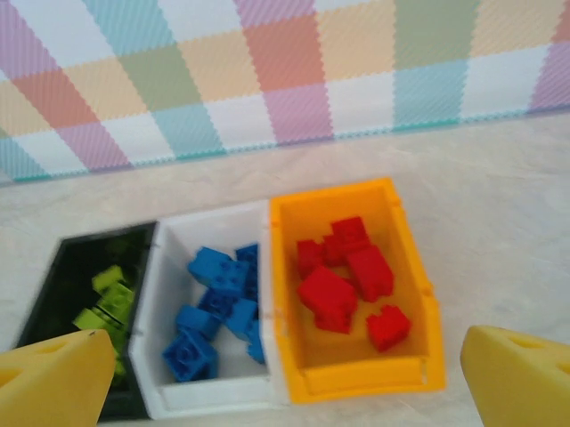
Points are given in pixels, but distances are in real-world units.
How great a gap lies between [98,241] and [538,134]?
1.751ft

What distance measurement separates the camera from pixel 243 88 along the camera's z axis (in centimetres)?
47.8

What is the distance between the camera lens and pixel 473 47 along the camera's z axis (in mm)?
415

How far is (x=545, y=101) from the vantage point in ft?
1.513

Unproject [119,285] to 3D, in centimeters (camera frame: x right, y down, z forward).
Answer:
(-18.1, 7.9, 39.1)

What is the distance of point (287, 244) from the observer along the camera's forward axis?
338 mm

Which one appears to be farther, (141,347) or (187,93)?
(187,93)

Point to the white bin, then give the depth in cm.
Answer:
(205,396), 28.5 cm

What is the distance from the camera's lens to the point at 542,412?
6.6cm

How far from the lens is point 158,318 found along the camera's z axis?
313 mm

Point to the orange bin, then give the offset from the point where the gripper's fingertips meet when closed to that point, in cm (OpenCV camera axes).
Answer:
[356, 378], offset (5.7, 9.1, 17.5)

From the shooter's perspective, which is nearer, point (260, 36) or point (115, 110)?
point (260, 36)

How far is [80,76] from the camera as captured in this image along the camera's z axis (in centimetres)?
48.1

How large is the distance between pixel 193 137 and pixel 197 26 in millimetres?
172

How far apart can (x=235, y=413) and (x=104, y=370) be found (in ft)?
0.843

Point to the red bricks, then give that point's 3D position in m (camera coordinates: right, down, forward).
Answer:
(340, 282), at (0.052, 0.059, 0.303)

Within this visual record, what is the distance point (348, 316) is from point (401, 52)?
32.3 centimetres

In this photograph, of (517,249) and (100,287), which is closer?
(517,249)

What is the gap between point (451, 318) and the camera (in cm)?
31.7

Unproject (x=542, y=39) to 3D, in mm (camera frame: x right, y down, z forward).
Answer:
(305, -204, 404)

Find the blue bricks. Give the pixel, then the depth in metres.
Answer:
(214, 302), 0.358 metres
